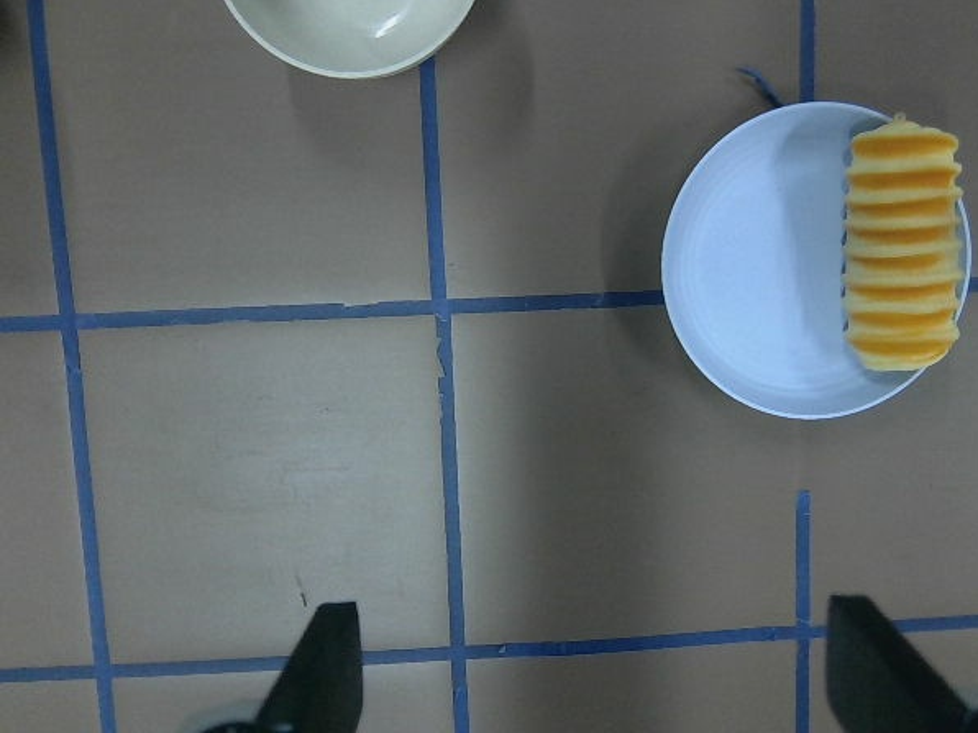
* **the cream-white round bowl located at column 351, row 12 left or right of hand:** Left
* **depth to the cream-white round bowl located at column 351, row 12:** 47 centimeters
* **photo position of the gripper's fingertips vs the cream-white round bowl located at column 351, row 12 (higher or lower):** Lower
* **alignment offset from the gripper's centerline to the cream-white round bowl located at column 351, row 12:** Left: 13 centimeters, then up: 23 centimeters
